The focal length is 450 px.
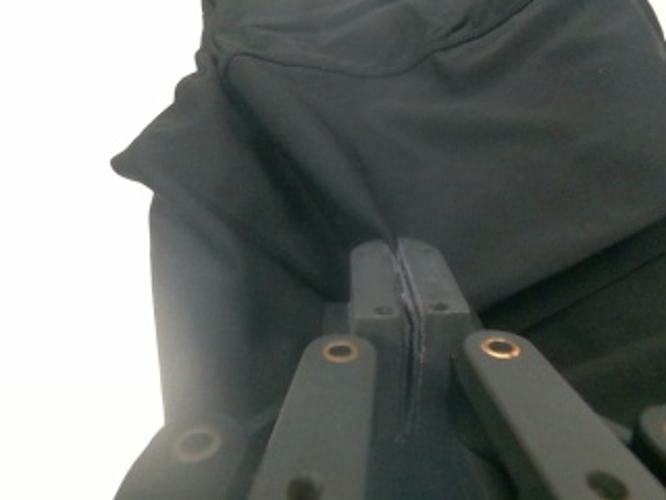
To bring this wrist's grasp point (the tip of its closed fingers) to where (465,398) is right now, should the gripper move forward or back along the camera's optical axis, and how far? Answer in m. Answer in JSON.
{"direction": "back", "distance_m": 0.039}

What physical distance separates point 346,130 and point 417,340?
0.112 m

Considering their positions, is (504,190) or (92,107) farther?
(92,107)

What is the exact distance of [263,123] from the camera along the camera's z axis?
17.4 centimetres

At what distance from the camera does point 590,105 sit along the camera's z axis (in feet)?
0.536

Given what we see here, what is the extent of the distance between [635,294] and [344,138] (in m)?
0.108

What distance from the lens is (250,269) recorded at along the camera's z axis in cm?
14.5

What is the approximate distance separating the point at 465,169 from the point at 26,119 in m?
0.200

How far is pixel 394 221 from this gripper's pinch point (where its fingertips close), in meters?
0.042

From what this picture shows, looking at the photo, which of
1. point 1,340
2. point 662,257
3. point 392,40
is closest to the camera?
point 662,257

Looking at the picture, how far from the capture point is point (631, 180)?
14.2 centimetres

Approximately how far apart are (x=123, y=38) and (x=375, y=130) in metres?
0.156

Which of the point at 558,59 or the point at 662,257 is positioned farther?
the point at 558,59

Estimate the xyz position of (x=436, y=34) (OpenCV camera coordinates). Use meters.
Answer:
(0.044, -0.091, 0.188)

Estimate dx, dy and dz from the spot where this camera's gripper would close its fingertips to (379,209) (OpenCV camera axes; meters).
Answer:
(0.003, -0.020, 0.043)

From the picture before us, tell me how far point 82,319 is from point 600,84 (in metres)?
0.206

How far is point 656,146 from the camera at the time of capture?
0.148m

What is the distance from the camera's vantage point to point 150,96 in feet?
0.691

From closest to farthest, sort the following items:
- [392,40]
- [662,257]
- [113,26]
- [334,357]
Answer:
[334,357], [662,257], [392,40], [113,26]

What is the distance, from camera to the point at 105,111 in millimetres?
210

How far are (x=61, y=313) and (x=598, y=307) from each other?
6.73 inches

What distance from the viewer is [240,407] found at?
0.119m

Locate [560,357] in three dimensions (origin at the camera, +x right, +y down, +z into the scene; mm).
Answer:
(59, 28, 115)

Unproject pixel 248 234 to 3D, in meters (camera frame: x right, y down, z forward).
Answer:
(-0.028, -0.005, 0.156)

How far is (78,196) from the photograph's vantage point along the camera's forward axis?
0.186m

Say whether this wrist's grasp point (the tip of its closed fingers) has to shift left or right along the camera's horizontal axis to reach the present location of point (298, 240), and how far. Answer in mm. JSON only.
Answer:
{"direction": "left", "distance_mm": 25}

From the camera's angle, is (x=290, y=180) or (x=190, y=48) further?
(x=190, y=48)
